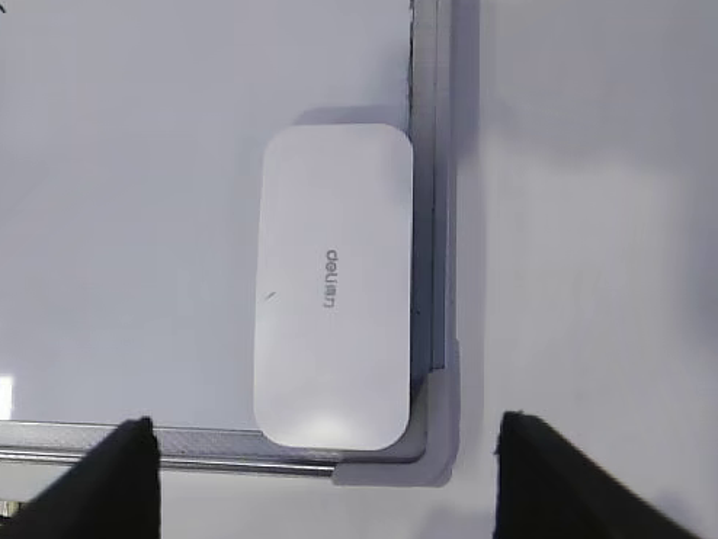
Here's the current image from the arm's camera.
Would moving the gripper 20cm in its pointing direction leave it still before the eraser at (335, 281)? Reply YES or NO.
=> NO
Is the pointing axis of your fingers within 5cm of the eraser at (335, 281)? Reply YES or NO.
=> YES
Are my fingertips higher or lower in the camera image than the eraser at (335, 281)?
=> lower
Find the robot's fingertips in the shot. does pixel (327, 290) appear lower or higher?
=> higher
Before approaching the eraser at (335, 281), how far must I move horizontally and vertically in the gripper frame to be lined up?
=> right 0.7cm, then down 3.2cm
